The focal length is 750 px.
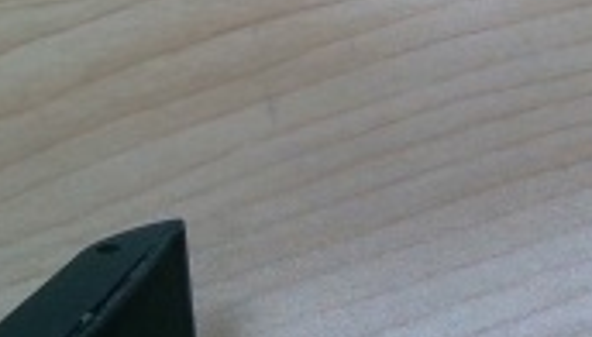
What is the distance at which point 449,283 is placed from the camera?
10.6 cm

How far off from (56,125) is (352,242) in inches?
2.12

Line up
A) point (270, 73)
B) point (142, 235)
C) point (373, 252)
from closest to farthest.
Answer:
point (142, 235)
point (373, 252)
point (270, 73)

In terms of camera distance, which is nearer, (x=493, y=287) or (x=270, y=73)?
(x=493, y=287)

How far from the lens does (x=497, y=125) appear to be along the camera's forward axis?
11.9 centimetres

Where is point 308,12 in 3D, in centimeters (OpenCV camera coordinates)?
(0.3, -2.8, 13.8)

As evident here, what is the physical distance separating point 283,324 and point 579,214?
4.7 cm

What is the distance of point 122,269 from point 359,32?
0.070 metres

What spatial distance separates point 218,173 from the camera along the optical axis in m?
0.122

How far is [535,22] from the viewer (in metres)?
0.130

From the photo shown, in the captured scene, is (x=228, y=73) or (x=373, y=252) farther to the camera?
(x=228, y=73)

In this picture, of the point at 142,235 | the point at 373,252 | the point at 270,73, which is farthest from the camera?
the point at 270,73

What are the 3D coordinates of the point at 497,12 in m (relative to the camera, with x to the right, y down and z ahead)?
(0.036, -0.028, 0.132)

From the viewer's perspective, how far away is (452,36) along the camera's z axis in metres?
0.131

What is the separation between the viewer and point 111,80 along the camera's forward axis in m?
0.135

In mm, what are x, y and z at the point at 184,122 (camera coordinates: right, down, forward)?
(-18, -7, 128)

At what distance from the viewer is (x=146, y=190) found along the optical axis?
0.401ft

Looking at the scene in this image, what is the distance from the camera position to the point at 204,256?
0.376ft

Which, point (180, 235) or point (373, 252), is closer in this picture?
point (180, 235)

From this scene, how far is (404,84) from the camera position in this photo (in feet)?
0.415

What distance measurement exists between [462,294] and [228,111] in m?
0.050
